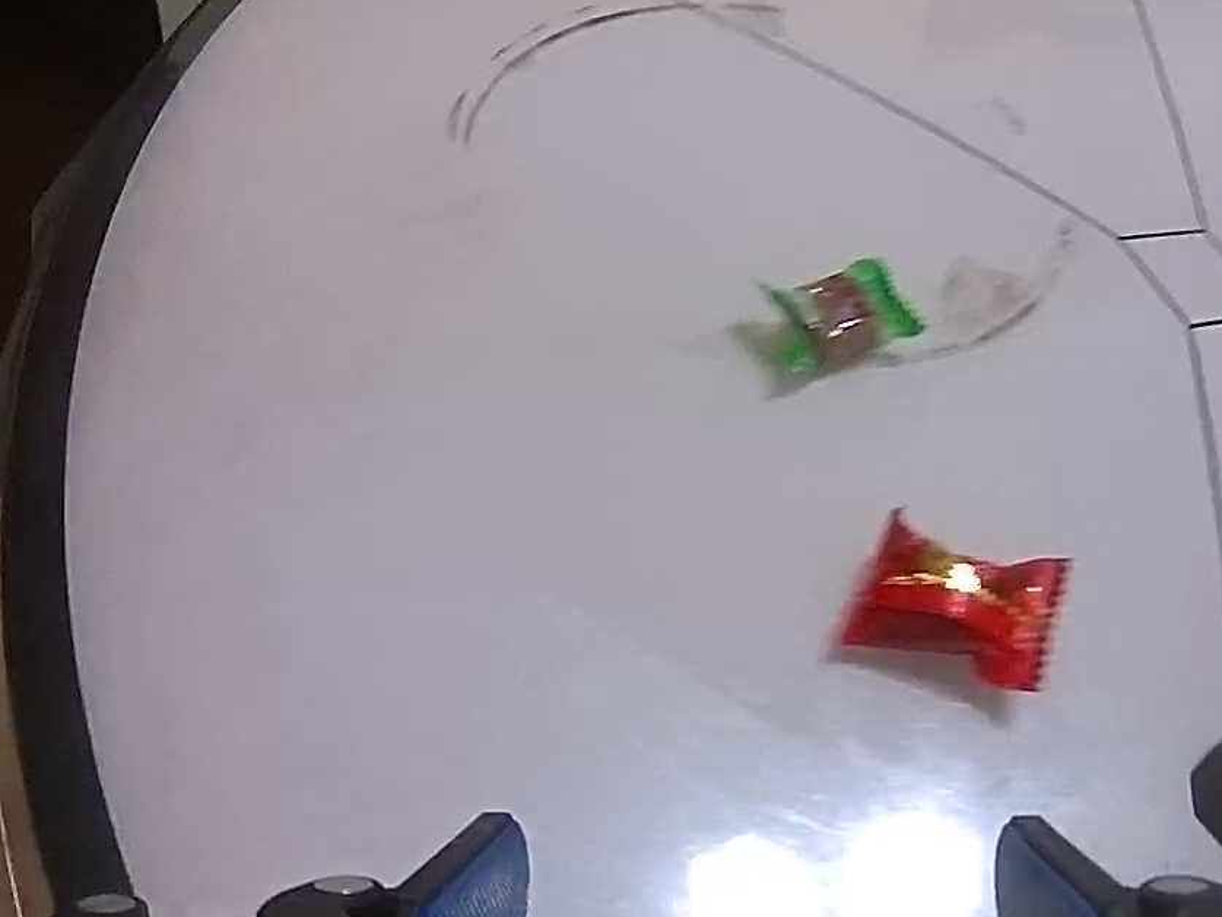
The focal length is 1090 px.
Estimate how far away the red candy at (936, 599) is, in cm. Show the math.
Real span ≈ 4.5 cm
Endpoints: (861, 578), (1052, 632)
Apparent span = √((1052 - 861)² + (632 - 578)²) = 198 px
Depth = focal length · real span / apparent span = 1090 · 4.5 / 198 = 24.8 cm
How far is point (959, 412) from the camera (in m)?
0.301
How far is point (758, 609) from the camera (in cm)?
25.6
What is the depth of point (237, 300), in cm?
28.6
